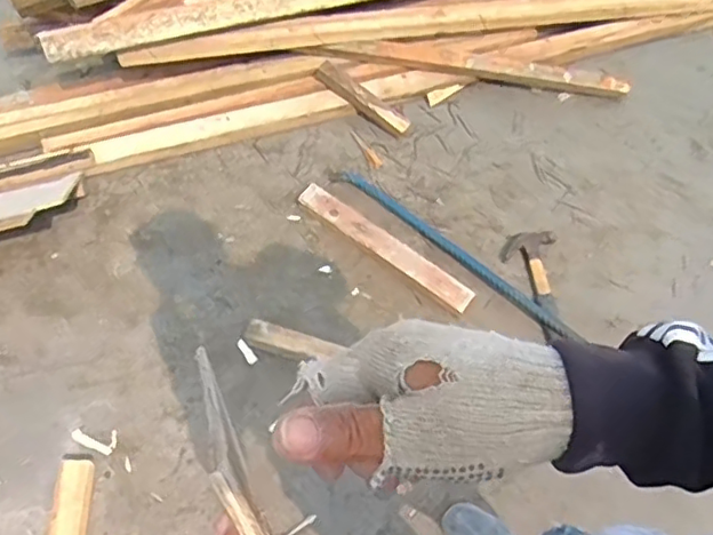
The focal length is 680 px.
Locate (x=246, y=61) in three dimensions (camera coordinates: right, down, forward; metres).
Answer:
(-0.274, -0.513, 1.692)

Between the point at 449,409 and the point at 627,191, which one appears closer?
the point at 449,409

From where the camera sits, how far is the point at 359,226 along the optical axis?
5.172 ft

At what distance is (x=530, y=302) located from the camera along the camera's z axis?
1.504 meters

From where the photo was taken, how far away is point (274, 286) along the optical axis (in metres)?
1.598

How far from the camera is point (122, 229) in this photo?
1.658 meters

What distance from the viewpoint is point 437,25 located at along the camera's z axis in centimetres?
167.6

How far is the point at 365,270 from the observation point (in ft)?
5.187

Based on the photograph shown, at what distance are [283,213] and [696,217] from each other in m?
0.981

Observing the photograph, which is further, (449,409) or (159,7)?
(159,7)

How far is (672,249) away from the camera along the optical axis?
1.589 m

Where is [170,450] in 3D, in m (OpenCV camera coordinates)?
(-0.390, 0.385, 1.430)

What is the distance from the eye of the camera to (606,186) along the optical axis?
5.466ft

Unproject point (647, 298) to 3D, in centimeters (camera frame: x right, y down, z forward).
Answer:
(65.6, 7.1, 153.6)

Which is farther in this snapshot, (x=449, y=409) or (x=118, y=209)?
(x=118, y=209)

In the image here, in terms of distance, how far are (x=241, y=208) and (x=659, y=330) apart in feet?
4.702

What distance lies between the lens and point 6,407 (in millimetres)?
1504

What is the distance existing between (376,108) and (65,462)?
1078 millimetres

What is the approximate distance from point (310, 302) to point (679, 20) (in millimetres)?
1177

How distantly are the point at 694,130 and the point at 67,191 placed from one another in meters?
1.520

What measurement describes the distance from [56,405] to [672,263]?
1433 millimetres

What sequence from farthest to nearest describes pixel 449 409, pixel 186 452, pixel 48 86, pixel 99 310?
pixel 48 86 > pixel 99 310 > pixel 186 452 > pixel 449 409

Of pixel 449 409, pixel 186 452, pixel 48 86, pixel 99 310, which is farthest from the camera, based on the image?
pixel 48 86
